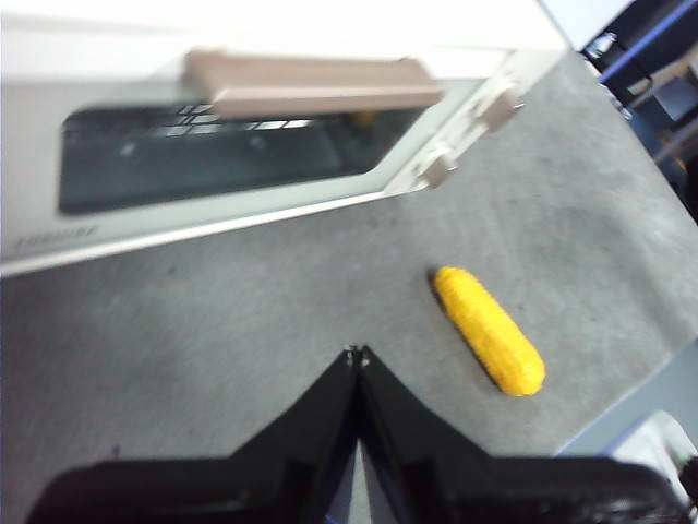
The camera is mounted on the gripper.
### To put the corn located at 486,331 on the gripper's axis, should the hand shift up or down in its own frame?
down

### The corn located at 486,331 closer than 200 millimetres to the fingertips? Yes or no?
no

